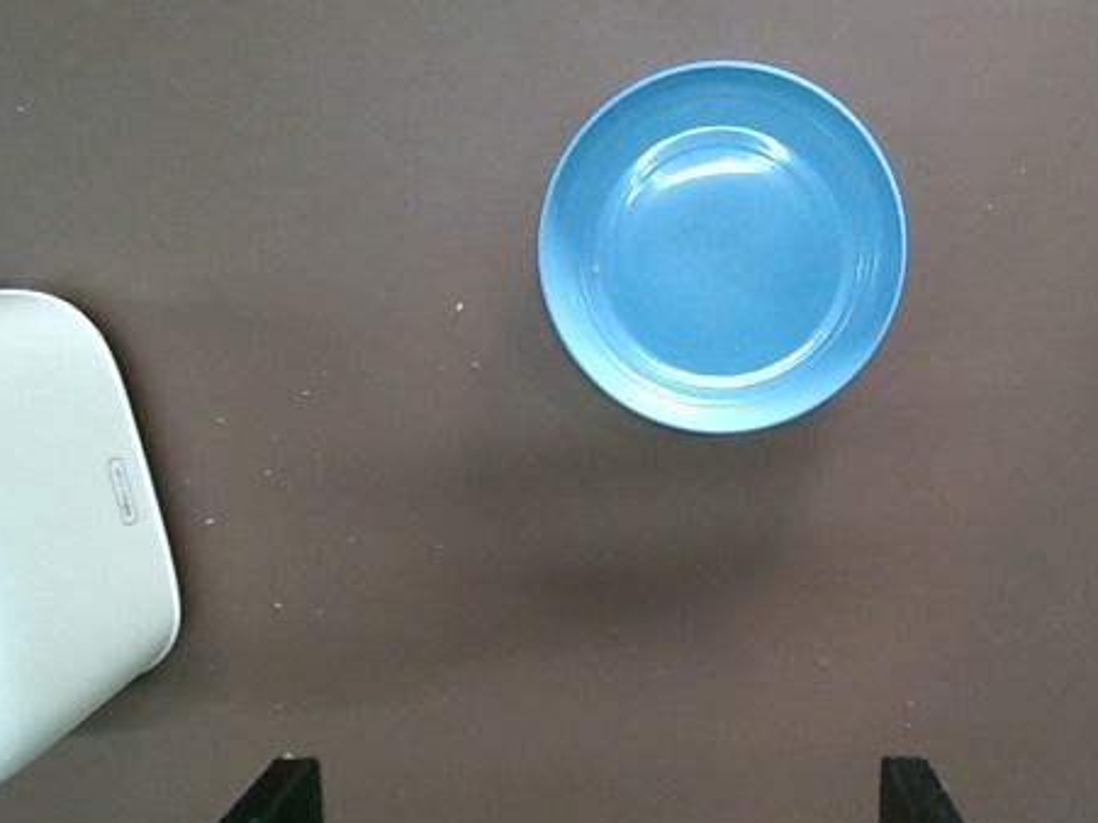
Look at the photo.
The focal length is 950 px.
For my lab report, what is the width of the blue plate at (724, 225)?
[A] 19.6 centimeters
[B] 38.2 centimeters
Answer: A
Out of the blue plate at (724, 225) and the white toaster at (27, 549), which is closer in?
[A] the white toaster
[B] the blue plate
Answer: A
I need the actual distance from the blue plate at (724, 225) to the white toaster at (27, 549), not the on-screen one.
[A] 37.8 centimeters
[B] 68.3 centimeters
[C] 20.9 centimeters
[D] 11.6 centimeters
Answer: A
